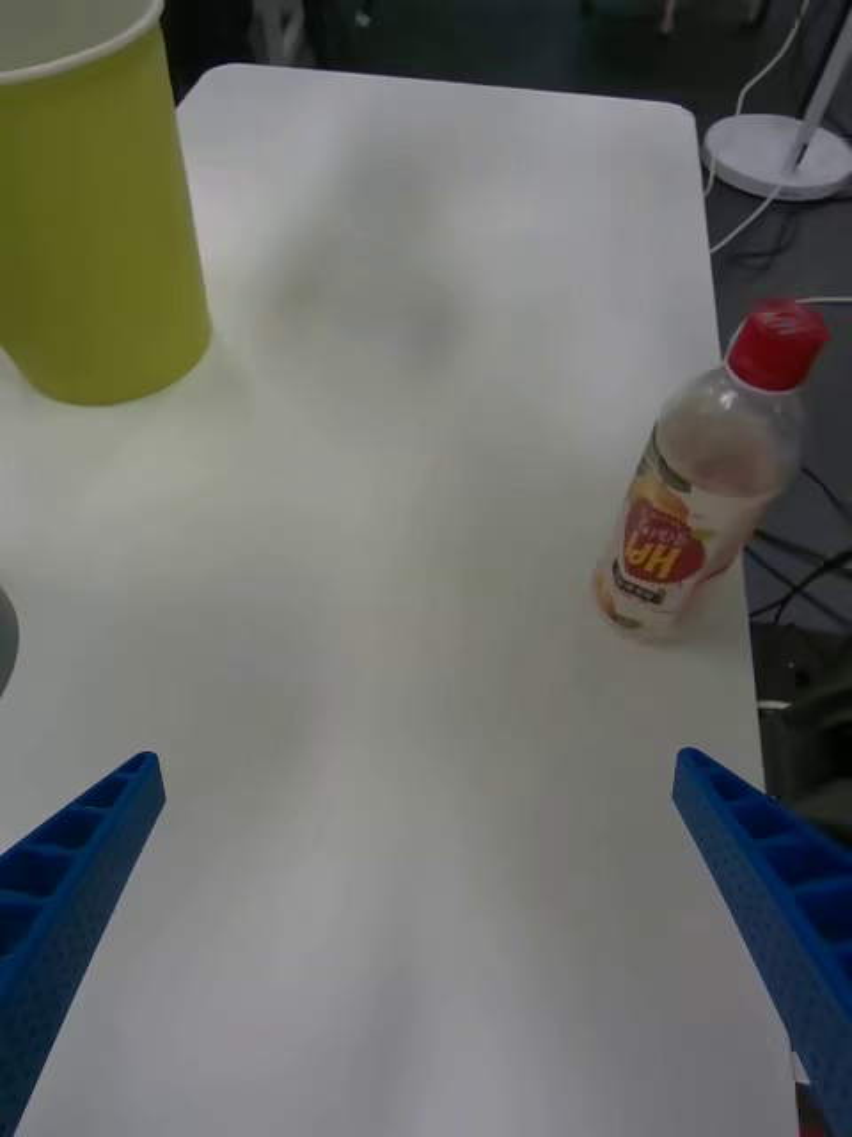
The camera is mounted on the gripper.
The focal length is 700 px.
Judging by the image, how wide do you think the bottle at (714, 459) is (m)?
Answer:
approximately 0.06 m
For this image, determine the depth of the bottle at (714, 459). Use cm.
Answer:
approximately 31 cm
